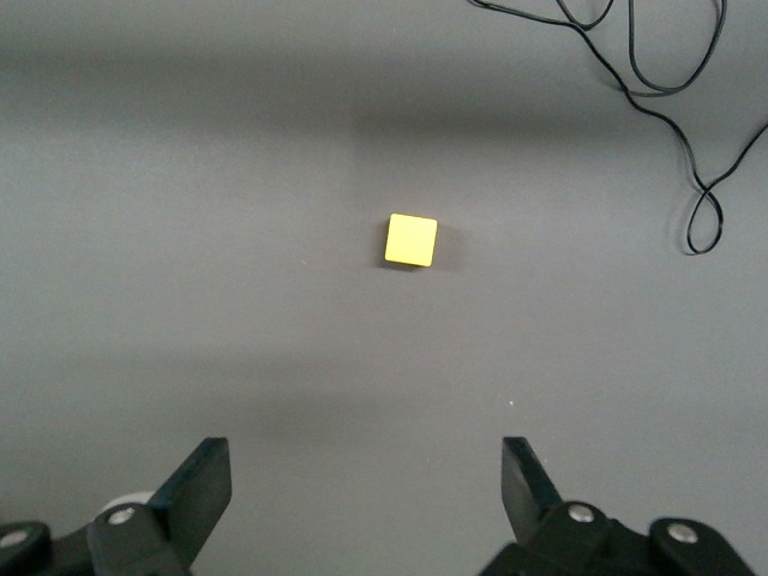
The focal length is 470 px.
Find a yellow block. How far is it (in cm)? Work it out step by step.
Position in the image: (412, 234)
Edges: (387, 236), (433, 243)
Size in the image = √((433 − 387)² + (243 − 236)²) = 47 px
Physical size ≈ 5.0 cm
Distance = focal length × physical size / size in the image = 470 × 5.0 / 47 = 50.0 cm
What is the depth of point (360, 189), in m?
0.541
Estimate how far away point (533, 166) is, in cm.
53.2
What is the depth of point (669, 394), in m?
0.555
